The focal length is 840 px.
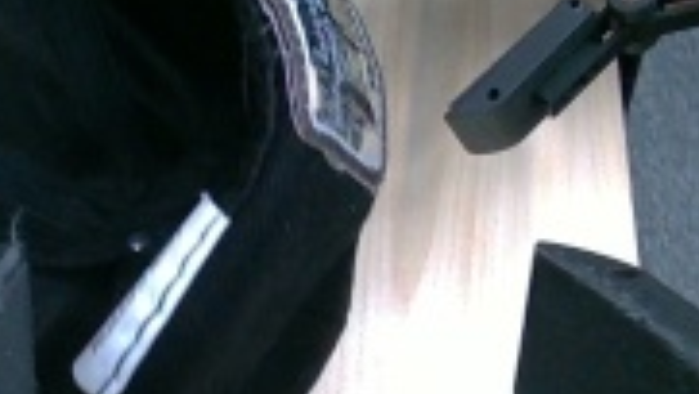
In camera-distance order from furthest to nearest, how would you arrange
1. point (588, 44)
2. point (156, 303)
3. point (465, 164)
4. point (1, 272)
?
1. point (465, 164)
2. point (588, 44)
3. point (156, 303)
4. point (1, 272)

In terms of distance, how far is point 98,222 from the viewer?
229mm

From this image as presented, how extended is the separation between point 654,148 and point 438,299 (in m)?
1.04

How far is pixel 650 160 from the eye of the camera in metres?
1.20

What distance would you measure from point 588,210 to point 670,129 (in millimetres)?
1036

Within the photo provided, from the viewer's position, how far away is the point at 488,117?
205 millimetres

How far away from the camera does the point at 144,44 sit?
0.23 metres

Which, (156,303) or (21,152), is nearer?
(156,303)

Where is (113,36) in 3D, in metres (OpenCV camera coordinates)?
(-0.066, -0.045, 0.228)

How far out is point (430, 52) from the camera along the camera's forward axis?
0.30 meters

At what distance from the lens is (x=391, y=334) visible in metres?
0.23

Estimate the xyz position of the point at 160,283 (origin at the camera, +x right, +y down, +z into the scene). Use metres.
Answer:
(-0.028, 0.013, 0.121)

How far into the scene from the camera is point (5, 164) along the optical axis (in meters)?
0.23

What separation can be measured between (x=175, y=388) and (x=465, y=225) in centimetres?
15.1

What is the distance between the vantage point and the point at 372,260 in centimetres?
24.6

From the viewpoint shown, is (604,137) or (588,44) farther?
(604,137)

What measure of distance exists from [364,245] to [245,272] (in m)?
0.13
